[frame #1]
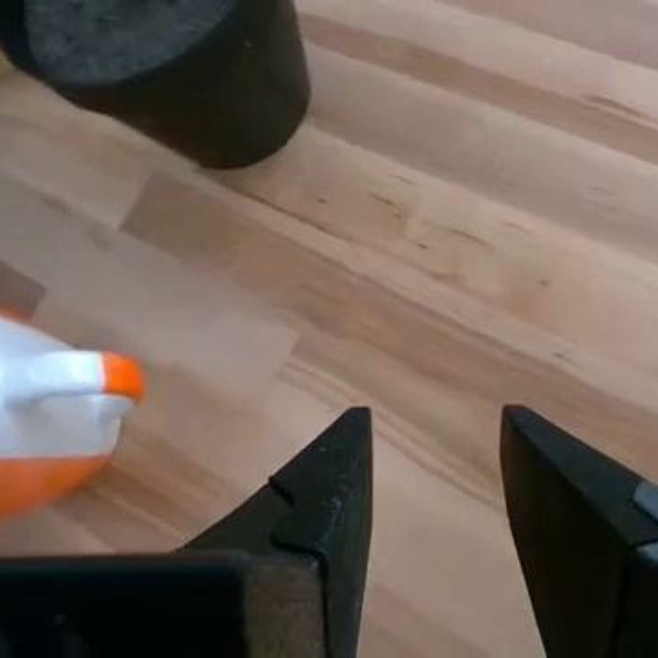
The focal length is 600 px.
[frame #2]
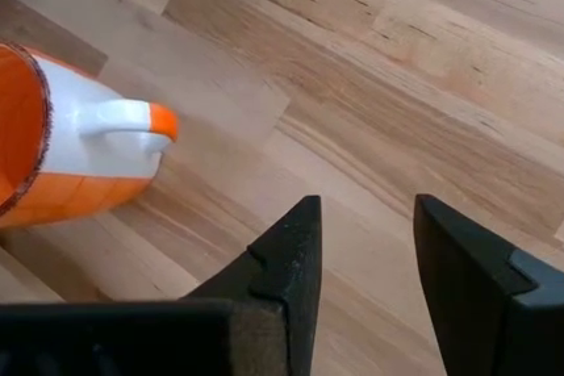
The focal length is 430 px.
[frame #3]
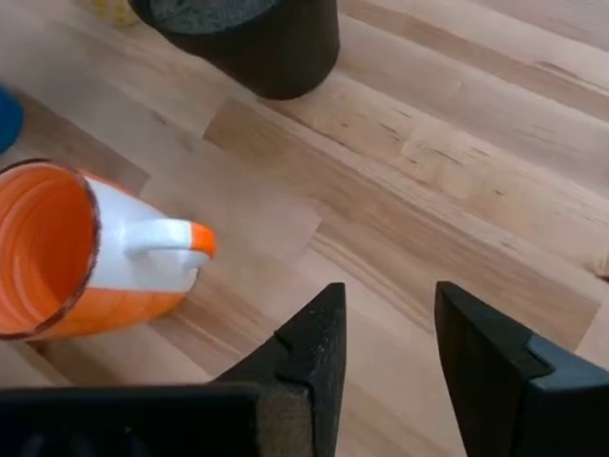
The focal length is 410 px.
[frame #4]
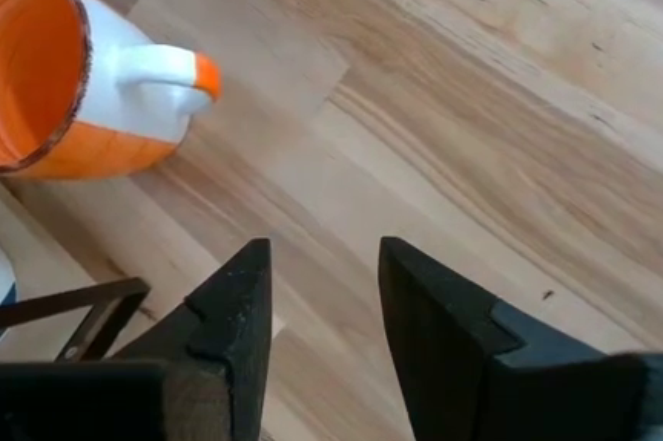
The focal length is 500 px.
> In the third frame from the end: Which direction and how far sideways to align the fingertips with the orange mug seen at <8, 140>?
Left by 191 mm
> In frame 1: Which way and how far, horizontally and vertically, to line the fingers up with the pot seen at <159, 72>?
Left by 90 mm, up by 68 mm
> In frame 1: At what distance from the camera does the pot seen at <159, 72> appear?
207 mm
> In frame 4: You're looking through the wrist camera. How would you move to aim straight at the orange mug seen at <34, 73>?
Left by 135 mm, up by 17 mm
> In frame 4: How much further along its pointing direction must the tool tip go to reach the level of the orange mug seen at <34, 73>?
154 mm
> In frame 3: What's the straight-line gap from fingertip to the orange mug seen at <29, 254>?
229 mm
